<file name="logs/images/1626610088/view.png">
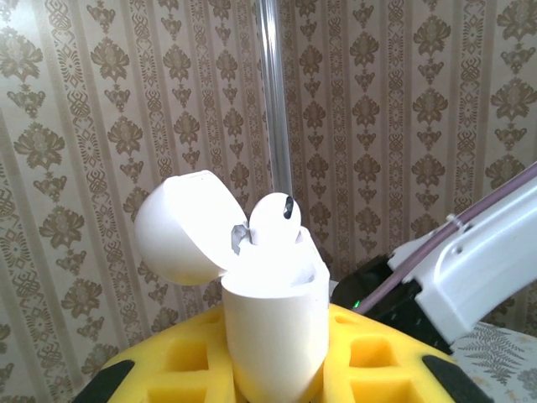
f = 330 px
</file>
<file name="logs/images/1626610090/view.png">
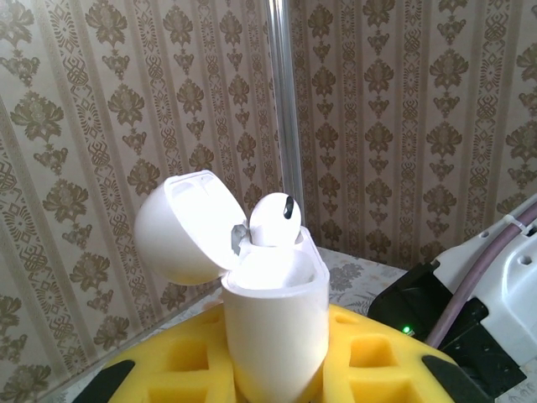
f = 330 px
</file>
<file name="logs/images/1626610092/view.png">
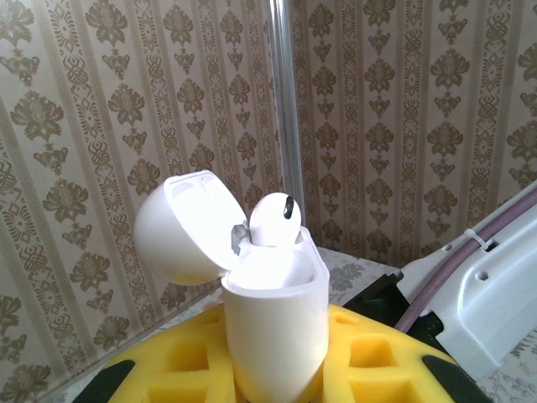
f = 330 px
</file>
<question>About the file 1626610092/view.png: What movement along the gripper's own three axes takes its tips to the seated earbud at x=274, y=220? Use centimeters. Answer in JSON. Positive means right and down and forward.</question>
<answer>{"right_cm": -0.1, "down_cm": -3.0, "forward_cm": 0.6}</answer>
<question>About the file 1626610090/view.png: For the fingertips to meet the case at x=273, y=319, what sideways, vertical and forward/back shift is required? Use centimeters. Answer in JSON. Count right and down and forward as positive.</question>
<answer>{"right_cm": -0.1, "down_cm": -2.9, "forward_cm": -2.7}</answer>
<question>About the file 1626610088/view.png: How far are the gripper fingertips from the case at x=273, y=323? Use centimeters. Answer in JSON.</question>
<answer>{"result_cm": 3.8}</answer>
